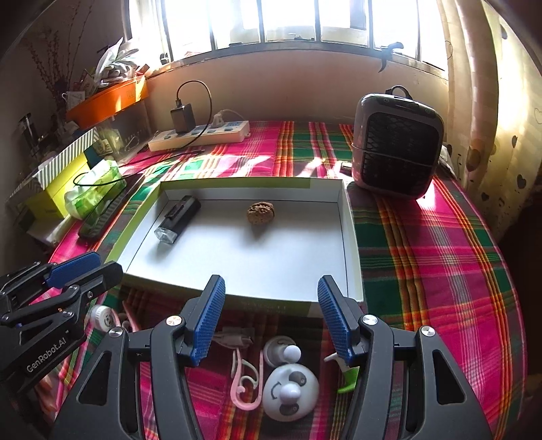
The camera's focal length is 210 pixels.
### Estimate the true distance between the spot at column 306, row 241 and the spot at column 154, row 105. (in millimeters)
~644 mm

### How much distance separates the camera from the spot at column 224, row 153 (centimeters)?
~37.1 cm

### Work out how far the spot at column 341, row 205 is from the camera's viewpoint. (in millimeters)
~224 mm

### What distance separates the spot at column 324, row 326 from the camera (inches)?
~5.9 in

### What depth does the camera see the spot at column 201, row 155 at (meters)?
~0.377 m

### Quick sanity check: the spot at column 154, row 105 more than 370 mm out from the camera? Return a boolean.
true

